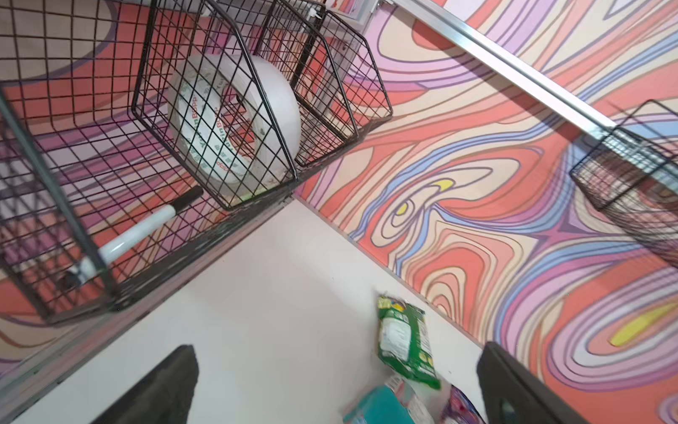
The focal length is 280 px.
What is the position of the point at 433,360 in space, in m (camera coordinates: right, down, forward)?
(0.182, 0.268, 0.563)

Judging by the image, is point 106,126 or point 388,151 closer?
point 106,126

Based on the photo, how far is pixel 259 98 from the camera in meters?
0.18

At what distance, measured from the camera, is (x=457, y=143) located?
559 mm

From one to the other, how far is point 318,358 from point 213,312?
175 millimetres

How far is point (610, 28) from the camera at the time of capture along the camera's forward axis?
42.0 centimetres

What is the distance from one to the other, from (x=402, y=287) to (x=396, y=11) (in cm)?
53.3

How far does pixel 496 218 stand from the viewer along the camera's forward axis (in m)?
0.58

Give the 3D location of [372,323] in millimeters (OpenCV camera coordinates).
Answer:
(63, 199, 552)

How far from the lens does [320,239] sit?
0.64 meters

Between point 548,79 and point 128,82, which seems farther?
point 548,79

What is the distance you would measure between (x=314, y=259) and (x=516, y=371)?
1.720 ft

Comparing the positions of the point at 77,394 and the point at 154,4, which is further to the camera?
the point at 77,394

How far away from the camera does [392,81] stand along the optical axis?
558 millimetres

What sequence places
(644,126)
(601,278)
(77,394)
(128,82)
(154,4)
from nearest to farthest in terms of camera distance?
1. (154,4)
2. (128,82)
3. (77,394)
4. (644,126)
5. (601,278)

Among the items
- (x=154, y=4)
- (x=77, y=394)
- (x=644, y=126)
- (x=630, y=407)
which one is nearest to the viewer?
(x=154, y=4)

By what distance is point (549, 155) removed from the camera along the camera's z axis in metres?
0.51

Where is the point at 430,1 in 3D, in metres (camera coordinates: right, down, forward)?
(0.150, -0.324, 0.458)

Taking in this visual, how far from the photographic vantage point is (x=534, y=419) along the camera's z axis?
73 mm

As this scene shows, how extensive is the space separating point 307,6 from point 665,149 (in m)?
0.56

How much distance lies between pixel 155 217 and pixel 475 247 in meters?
0.61

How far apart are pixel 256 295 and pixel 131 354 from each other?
0.18m

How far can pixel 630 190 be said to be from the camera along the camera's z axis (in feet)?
1.56
